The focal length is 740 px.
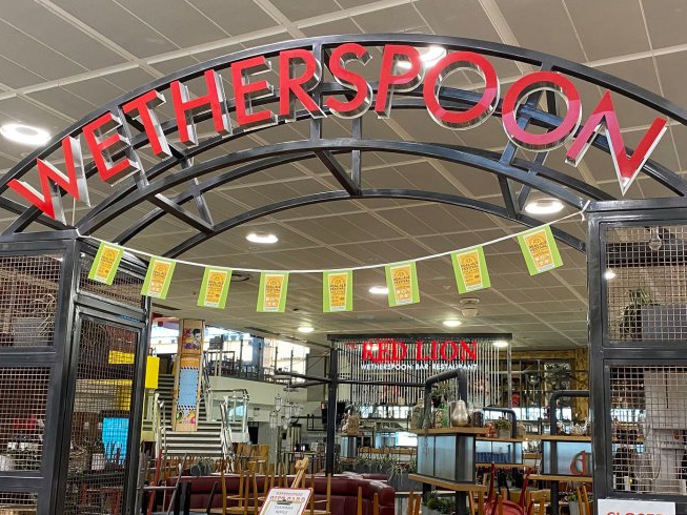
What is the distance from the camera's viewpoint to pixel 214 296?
413cm

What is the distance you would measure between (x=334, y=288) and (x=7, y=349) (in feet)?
5.38

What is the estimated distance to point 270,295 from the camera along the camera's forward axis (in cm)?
411

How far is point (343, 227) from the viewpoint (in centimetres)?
836

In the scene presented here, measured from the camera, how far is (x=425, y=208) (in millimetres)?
7634

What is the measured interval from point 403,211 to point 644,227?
487cm

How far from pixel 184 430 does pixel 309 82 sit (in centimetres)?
1134

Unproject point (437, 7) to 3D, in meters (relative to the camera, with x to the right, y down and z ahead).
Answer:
(0.52, -1.38, 4.15)

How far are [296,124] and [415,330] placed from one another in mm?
10435

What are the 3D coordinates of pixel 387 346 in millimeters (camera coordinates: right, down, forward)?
(938, 1884, 15481)

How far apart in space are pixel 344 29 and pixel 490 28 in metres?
0.85

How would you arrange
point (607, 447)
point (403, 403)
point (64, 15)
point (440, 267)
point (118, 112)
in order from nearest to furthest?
point (607, 447)
point (118, 112)
point (64, 15)
point (440, 267)
point (403, 403)

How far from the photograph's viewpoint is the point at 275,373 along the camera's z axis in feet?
55.5

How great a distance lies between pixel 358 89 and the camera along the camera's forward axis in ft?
11.0

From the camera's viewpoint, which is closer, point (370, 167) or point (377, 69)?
point (377, 69)

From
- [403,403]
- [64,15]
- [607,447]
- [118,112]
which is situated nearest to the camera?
[607,447]

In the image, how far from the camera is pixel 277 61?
4.75 metres

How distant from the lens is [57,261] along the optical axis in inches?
148

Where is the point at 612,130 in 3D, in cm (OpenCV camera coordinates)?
(109, -51, 297)

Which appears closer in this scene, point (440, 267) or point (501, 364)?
point (440, 267)

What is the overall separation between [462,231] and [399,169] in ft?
7.03

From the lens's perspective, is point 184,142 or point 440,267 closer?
point 184,142

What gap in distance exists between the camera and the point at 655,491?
8.76 feet
